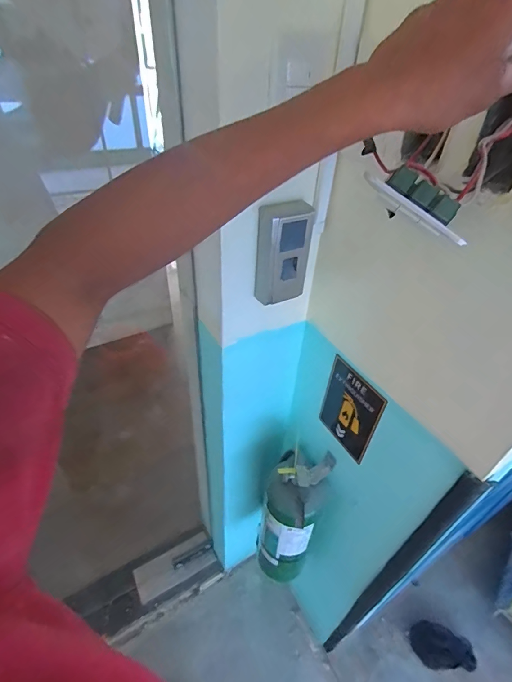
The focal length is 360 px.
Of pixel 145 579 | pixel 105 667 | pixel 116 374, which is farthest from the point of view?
pixel 116 374

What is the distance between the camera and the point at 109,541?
150.4 centimetres

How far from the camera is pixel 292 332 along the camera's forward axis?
0.703m

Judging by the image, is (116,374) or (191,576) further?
(116,374)

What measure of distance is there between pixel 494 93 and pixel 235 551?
57.13 inches

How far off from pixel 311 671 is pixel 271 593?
0.751ft

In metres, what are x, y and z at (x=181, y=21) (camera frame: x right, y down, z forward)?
(-0.089, -0.381, 0.424)

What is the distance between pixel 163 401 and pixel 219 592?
893mm

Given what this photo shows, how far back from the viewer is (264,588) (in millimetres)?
1229

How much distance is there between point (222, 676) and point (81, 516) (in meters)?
0.835

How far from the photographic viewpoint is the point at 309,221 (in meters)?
0.512

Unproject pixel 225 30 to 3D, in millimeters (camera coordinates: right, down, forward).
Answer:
(-30, -306, 351)

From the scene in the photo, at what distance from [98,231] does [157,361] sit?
176.2cm

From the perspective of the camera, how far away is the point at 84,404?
179.3cm

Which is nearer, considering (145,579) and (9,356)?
(9,356)

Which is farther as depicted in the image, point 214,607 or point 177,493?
point 177,493

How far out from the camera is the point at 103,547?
1.487 m

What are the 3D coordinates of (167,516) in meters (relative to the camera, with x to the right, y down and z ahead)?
(-0.390, 0.771, 1.564)

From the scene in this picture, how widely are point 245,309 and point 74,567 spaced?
4.819 ft

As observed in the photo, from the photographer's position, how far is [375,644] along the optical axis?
46.11 inches

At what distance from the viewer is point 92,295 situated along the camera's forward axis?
24.2cm

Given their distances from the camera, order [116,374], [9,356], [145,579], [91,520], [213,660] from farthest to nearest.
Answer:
1. [116,374]
2. [91,520]
3. [145,579]
4. [213,660]
5. [9,356]

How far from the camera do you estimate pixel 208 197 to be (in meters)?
0.238
